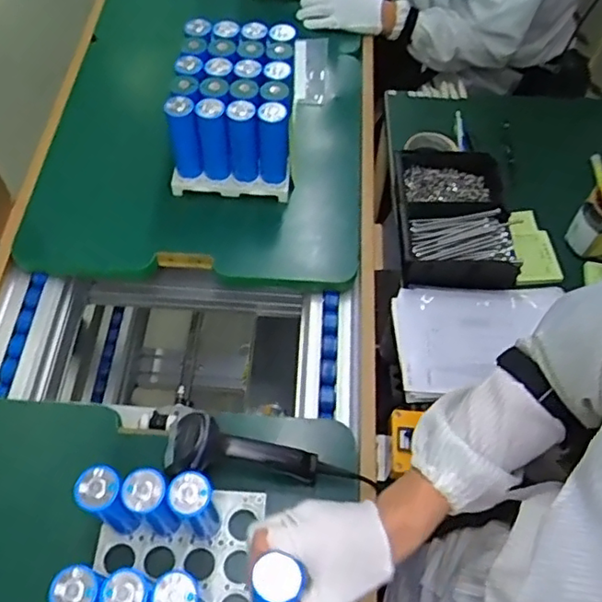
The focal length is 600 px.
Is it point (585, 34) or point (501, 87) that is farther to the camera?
point (585, 34)

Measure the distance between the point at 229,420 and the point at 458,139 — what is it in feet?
2.12

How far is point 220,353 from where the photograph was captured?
143.0 cm

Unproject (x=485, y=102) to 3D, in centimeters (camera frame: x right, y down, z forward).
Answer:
(34.2, -36.8, 111.9)

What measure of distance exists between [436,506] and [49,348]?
1.972ft

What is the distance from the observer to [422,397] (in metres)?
0.80

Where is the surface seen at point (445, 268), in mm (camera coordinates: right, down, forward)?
(205, -46, 853)

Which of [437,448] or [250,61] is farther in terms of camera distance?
[250,61]

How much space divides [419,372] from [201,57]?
0.55 metres

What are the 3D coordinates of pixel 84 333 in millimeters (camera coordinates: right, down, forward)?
(-449, 68, 1252)

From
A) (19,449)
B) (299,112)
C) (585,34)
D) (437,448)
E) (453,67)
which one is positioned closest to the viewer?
(437,448)

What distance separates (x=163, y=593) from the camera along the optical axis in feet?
1.67

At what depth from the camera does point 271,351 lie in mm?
1399

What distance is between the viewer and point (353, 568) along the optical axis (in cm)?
48.4

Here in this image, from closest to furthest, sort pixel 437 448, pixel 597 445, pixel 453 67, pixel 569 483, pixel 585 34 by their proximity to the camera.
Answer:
1. pixel 597 445
2. pixel 569 483
3. pixel 437 448
4. pixel 453 67
5. pixel 585 34

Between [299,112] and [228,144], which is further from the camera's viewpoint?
[299,112]

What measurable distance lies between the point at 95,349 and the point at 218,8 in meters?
0.79

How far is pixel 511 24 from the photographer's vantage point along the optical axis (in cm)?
105.0

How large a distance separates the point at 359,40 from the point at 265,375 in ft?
2.41

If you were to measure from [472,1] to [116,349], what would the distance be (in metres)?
0.94

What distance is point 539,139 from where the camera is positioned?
104.5 centimetres

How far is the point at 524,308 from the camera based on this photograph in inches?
33.77

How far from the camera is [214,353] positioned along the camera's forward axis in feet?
4.67
